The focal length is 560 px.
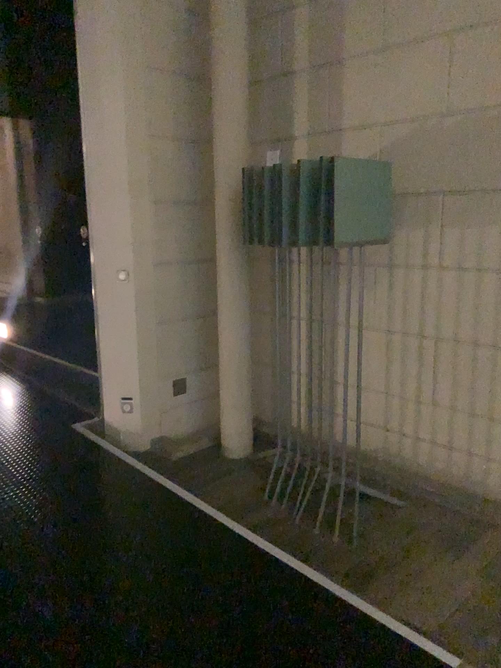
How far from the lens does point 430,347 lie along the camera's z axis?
10.4 ft

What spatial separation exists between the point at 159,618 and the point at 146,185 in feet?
8.19

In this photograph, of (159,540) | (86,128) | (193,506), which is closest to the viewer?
(159,540)

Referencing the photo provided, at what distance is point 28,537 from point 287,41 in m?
3.26

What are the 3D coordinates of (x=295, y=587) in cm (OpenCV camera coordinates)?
(19, 107, 227)

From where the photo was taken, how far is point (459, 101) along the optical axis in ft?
9.38

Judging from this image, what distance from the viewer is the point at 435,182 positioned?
3018 mm

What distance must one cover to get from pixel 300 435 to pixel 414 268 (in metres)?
1.32

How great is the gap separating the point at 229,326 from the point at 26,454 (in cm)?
144

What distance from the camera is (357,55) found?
128 inches

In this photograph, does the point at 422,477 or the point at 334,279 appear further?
the point at 334,279

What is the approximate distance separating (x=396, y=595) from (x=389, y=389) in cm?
138

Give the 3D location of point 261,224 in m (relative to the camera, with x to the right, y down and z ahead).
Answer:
(0.06, -0.54, 2.92)

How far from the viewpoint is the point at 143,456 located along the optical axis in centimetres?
355

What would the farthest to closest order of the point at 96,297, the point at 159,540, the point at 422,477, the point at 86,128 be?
the point at 96,297, the point at 86,128, the point at 422,477, the point at 159,540

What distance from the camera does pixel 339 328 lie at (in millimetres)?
3600

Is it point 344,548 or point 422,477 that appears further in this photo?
point 422,477

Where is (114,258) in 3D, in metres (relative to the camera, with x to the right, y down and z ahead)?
(-0.88, -0.44, 3.61)

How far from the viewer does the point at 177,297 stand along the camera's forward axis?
3.86 metres

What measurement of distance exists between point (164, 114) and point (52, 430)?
220 cm

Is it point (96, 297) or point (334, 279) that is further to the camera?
point (96, 297)

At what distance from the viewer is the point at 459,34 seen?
9.22ft

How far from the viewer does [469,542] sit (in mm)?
2645
